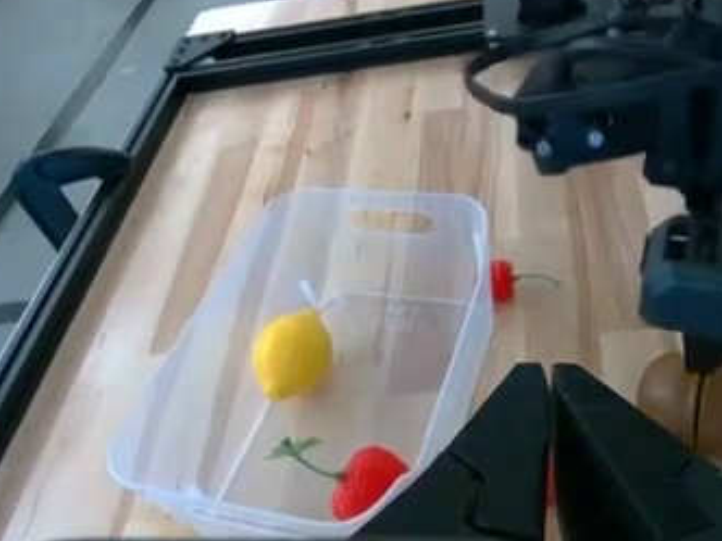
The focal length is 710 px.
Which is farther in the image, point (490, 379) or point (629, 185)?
point (629, 185)

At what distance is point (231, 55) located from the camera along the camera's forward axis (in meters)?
0.758

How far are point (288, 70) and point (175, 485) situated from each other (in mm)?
437

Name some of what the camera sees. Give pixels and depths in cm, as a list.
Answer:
- lemon [292,350]: 43.1 cm

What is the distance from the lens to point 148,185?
0.651 metres

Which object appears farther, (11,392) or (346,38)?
(346,38)

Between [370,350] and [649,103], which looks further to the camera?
[370,350]

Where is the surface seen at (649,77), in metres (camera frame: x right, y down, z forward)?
(0.100, -0.068, 0.233)

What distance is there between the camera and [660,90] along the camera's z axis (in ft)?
0.761

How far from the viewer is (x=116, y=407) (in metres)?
0.476

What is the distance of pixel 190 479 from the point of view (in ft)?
1.379

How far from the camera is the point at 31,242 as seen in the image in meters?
2.265

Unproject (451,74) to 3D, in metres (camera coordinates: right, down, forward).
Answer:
(0.085, -0.182, 0.652)

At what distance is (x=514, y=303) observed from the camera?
44.3cm

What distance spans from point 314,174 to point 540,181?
0.190 meters

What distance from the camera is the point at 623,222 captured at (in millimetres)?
462

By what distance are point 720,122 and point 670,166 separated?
0.026m

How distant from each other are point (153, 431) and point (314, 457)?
0.110 metres
